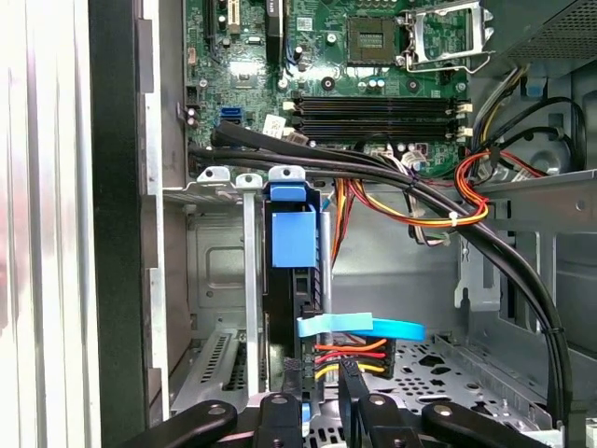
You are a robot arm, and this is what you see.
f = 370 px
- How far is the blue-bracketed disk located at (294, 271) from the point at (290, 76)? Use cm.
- about 20.2 centimetres
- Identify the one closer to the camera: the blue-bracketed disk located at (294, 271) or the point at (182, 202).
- the blue-bracketed disk located at (294, 271)
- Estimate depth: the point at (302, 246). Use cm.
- about 17.6 centimetres
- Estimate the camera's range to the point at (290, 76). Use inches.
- about 12.3 inches
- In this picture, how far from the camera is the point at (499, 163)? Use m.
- about 0.312 metres
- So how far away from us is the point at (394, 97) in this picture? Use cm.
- about 32.0 centimetres
